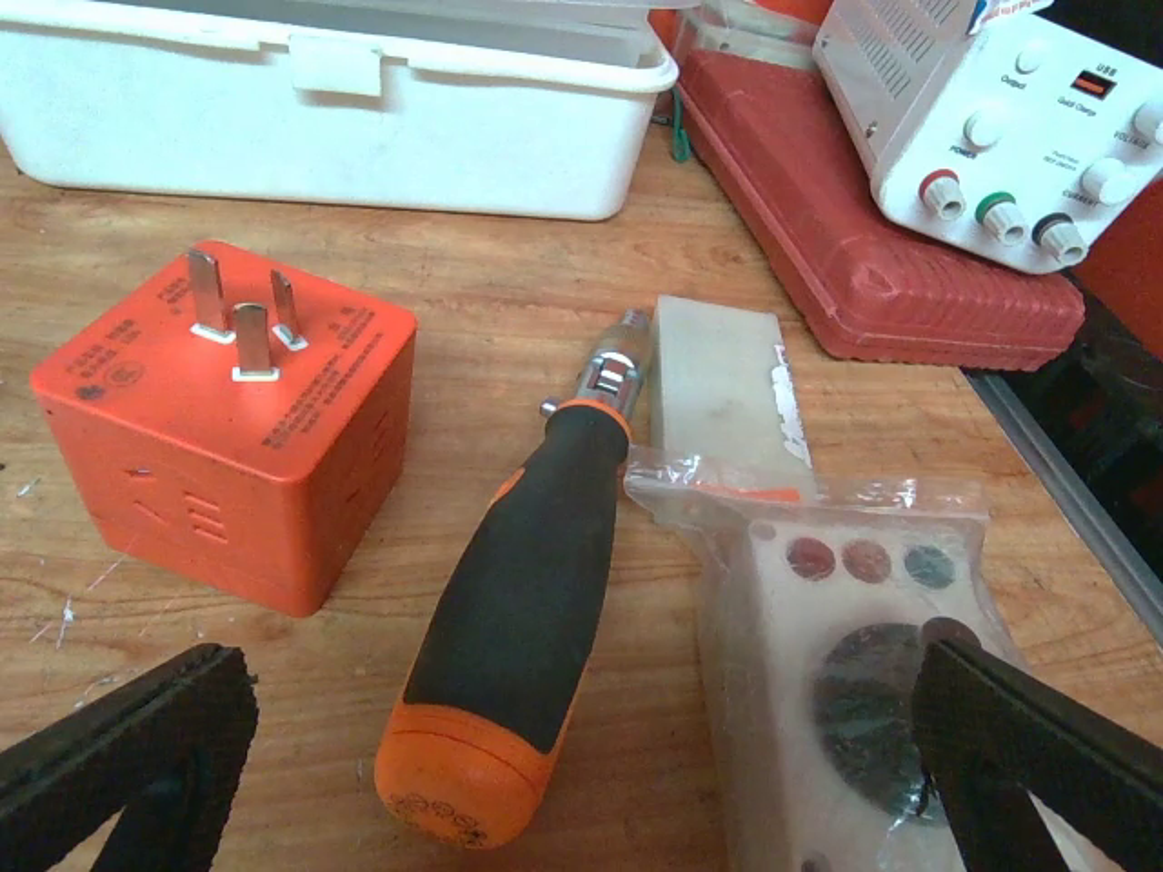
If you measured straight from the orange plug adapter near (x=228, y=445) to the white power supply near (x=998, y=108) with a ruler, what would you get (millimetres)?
Looks like 270 mm.
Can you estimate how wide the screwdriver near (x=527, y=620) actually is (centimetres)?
Maybe 3 cm.
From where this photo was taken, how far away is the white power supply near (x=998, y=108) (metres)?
0.25 m.
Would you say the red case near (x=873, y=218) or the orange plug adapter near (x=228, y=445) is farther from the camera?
My answer is the red case.
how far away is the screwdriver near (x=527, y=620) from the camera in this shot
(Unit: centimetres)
Maybe 15 cm.
